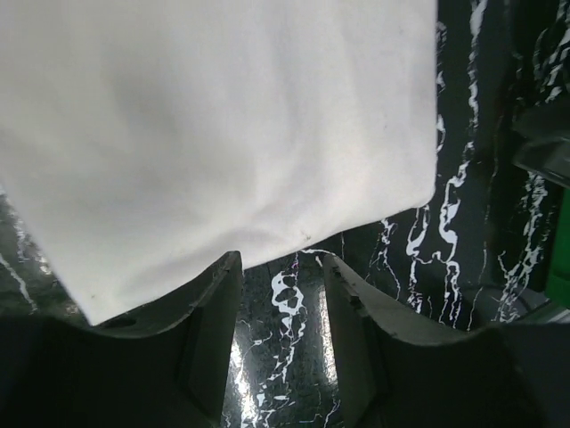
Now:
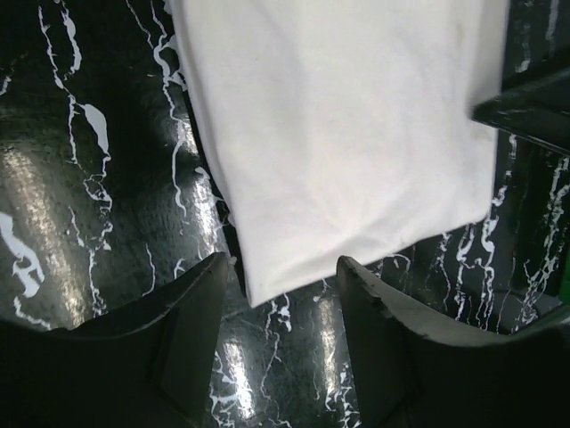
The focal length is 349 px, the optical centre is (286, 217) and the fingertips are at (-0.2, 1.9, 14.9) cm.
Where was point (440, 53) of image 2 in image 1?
out of view
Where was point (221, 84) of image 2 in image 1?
out of view
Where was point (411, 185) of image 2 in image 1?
[303, 158]
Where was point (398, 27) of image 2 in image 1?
out of view
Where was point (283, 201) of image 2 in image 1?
[103, 180]
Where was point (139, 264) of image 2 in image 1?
out of view
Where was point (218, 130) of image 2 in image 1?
out of view
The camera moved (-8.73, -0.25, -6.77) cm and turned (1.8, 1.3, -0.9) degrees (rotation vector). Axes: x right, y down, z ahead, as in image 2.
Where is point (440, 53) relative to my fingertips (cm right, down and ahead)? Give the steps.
Match in image 1: out of view, so can't triangulate
Depth ≈ 24.2 cm
Right of the camera ≈ 10.8 cm
Down from the camera ≈ -11.5 cm
From the fingertips = (right, down, depth) − fingertips = (10.8, -11.5, 24.2) − (-0.2, 1.9, 14.9) = (11.0, -13.4, 9.3) cm
Is that point where the fingertips would close? no
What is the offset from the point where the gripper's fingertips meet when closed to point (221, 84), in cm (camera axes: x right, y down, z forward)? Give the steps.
Match in image 1: out of view, so can't triangulate
Depth ≈ 19.1 cm
Right of the camera = (x − centre x) × depth ÷ focal length = (221 − 286) × 19.1 ÷ 349 = -3.6 cm
Down from the camera = (y − centre y) × depth ÷ focal length = (84 − 217) × 19.1 ÷ 349 = -7.3 cm
From the fingertips = (right, down, depth) − fingertips = (-3.6, -7.3, 19.1) − (-0.2, 1.9, 14.9) = (-3.4, -9.2, 4.2) cm
Is that point where the fingertips would close? no
